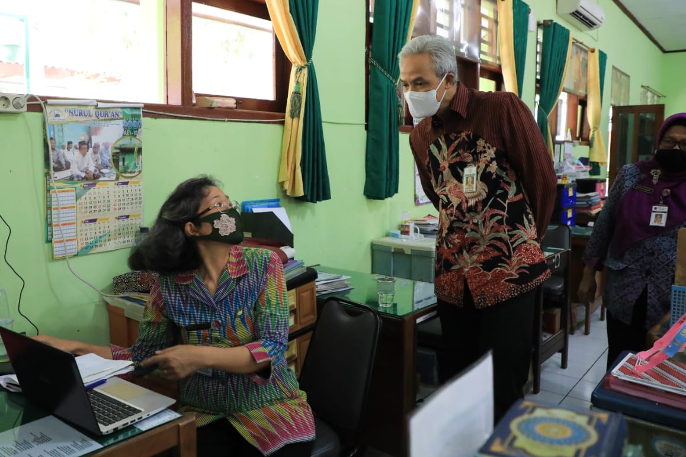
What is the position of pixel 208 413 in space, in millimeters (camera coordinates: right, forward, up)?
(-365, 1527, -501)

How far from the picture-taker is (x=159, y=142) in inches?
89.1

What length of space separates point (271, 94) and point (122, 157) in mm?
1001

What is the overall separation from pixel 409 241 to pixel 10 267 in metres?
2.12

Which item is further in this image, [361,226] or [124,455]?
[361,226]

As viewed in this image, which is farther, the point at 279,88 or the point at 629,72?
the point at 629,72

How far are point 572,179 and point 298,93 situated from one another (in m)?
3.98

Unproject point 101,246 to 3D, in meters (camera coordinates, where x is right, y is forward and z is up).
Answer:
(-0.91, 2.10, -0.07)

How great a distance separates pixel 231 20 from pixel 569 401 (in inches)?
102

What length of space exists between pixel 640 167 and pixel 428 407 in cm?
197

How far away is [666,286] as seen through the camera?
1.98 meters

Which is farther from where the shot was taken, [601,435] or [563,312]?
[563,312]

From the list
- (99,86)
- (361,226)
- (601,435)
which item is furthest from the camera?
(361,226)

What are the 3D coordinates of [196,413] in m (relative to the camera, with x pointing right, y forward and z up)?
(-0.40, 1.53, -0.50)

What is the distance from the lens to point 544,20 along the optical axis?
5557 millimetres

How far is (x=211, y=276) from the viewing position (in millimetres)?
1574

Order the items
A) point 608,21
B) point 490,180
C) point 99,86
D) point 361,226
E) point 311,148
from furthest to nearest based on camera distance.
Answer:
point 608,21, point 361,226, point 311,148, point 99,86, point 490,180

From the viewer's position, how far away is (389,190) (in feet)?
11.1

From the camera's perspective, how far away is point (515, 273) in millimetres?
1781

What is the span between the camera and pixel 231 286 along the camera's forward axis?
1539 mm

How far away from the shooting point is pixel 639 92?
31.7 ft

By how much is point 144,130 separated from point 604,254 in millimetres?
1871

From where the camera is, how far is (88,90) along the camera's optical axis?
2.12 metres
